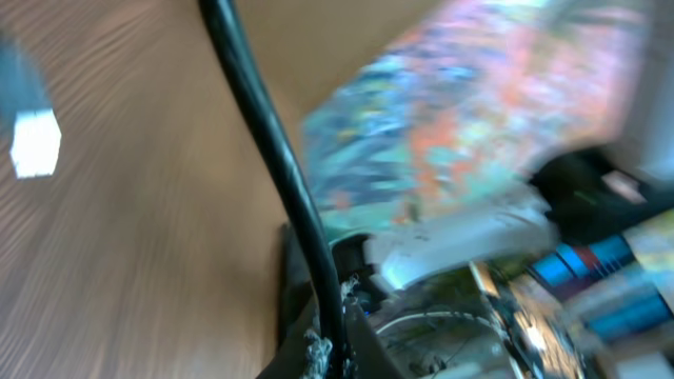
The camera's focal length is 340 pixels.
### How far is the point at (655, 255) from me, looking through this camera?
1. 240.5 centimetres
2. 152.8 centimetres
2

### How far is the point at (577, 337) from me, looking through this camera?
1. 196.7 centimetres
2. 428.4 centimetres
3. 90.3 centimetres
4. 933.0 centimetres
1

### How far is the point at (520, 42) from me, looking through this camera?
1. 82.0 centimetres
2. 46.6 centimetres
1

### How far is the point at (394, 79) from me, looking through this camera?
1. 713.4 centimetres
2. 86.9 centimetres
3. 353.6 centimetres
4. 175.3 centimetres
2

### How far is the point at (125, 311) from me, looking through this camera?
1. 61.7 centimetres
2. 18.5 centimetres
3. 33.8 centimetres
3

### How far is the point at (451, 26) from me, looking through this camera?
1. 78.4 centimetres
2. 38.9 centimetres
1

